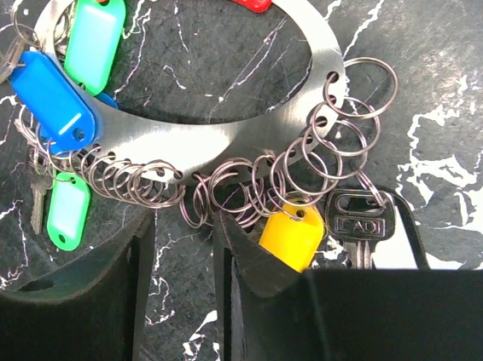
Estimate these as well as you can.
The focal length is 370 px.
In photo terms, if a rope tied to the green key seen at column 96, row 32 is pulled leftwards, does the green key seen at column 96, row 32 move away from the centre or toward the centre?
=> away from the centre
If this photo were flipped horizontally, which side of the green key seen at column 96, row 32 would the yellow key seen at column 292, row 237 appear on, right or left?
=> left
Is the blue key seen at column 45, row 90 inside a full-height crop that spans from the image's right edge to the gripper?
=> no
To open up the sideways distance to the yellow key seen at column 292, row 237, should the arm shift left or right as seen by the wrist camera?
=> left
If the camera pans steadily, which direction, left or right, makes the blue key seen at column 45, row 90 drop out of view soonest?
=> right
